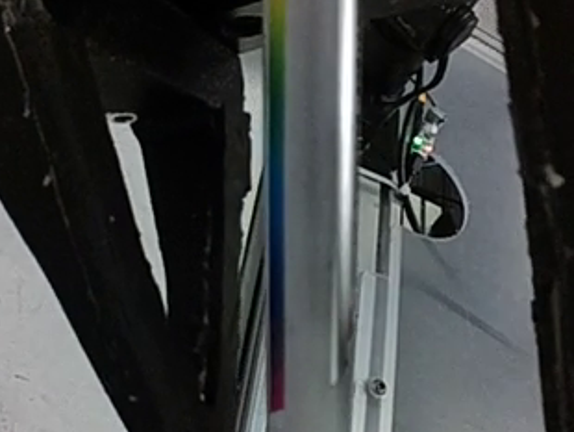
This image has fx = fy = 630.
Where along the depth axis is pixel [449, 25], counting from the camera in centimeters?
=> 43.6
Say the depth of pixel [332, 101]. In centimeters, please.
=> 6.4
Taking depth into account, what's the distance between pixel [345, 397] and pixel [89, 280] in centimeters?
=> 3.3
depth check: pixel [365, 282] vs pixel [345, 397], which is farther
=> pixel [365, 282]
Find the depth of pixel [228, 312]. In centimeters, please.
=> 10.0
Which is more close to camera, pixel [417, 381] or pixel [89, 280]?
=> pixel [89, 280]
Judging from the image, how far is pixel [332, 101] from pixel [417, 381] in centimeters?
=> 36.0
